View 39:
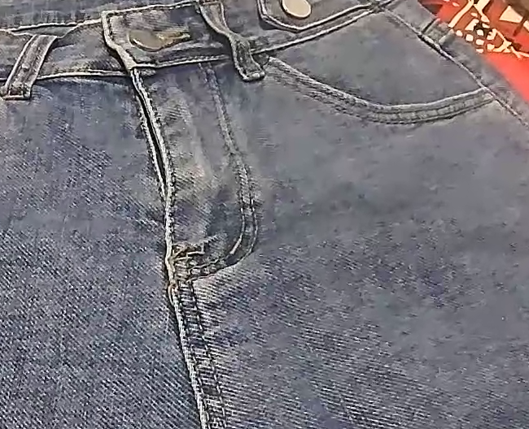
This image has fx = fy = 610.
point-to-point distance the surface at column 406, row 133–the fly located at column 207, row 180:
104 millimetres
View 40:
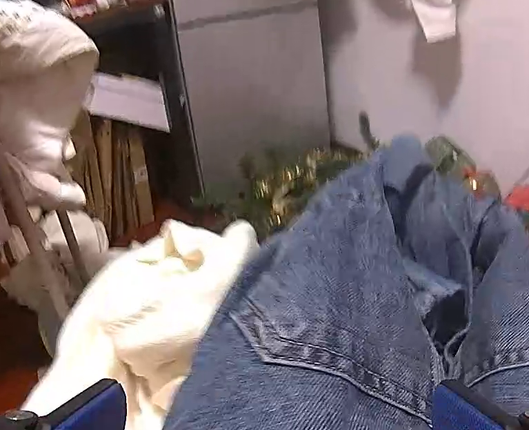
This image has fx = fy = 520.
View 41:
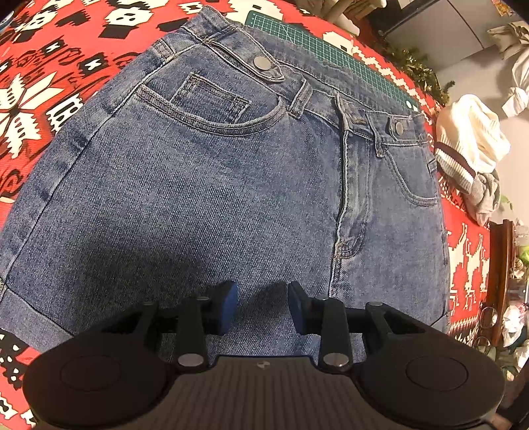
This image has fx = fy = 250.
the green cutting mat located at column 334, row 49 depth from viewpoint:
242 millimetres
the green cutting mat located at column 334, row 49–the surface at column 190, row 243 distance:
289 millimetres
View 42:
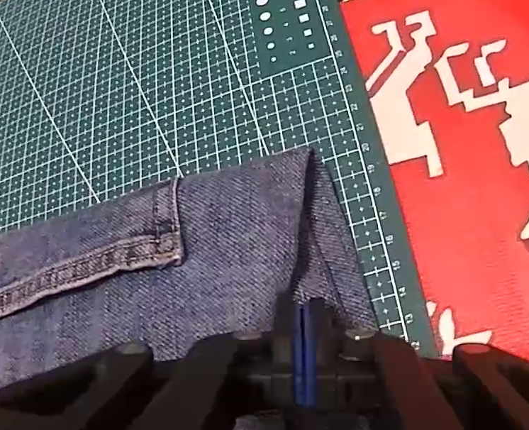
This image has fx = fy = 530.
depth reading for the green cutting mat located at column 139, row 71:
274 millimetres
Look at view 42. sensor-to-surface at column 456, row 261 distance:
181 millimetres
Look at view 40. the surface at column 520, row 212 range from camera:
1012 millimetres
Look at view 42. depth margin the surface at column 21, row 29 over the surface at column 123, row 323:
157 millimetres
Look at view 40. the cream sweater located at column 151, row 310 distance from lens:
243 millimetres
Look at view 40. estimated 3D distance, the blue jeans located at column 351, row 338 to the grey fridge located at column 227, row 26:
1465 millimetres
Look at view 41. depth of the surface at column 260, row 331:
172 millimetres
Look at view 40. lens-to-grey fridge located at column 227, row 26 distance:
1510 millimetres
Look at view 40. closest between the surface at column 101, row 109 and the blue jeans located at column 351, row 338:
the blue jeans located at column 351, row 338
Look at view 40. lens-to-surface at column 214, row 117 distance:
1592 millimetres
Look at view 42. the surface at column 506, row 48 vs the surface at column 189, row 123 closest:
the surface at column 506, row 48
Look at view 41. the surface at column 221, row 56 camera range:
171 millimetres
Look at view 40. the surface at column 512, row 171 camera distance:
1279 millimetres
